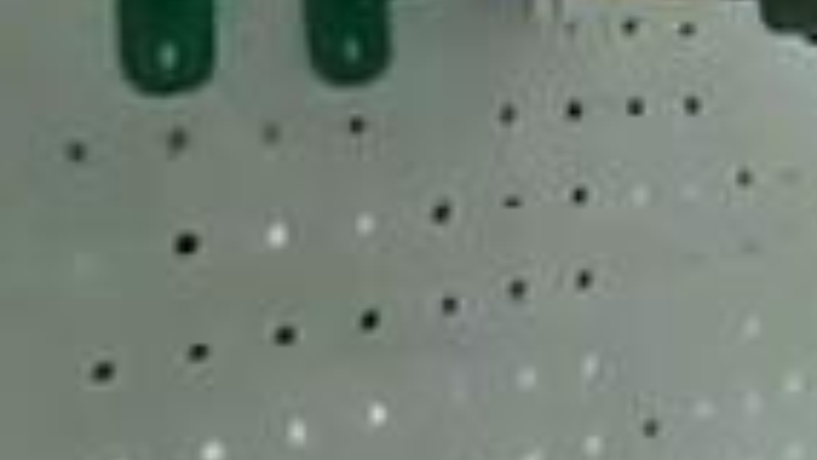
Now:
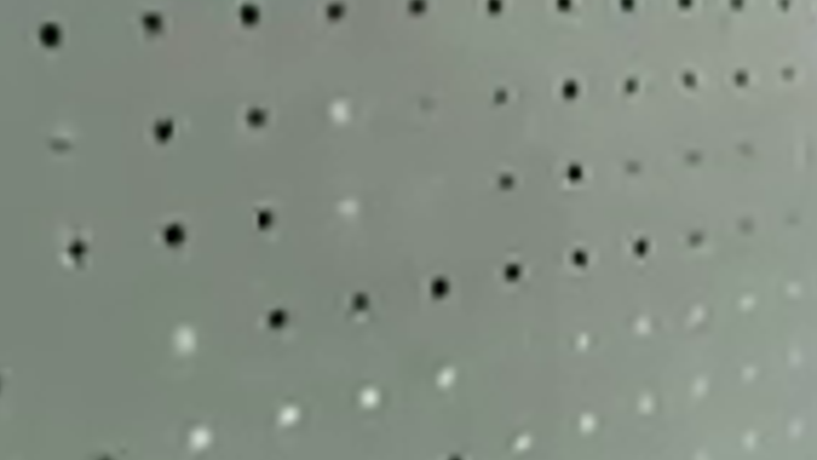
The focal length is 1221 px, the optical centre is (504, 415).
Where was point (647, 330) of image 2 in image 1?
[598, 448]
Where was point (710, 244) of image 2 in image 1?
[664, 357]
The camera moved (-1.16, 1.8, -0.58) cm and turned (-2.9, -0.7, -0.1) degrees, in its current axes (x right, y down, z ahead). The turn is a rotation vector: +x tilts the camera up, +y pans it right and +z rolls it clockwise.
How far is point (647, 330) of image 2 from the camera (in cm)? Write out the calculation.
In image 1: (598, 448)
Lens distortion: small
Without the rotation = (598, 448) rotated by (2.9, 0.7, 0.1) degrees = (613, 386)
Parallax in y = 386 - 330 = 56 px
Pixels from centre = 386 - 415 = -29 px
Depth = (focal length * move down - pixels from centre * move ahead) / parallax = (1221 * 1.8 - (-29) * (-0.58)) / 56 = (2197.8 - 16.82) / 56 = 2180.98 / 56 = 38.9 cm
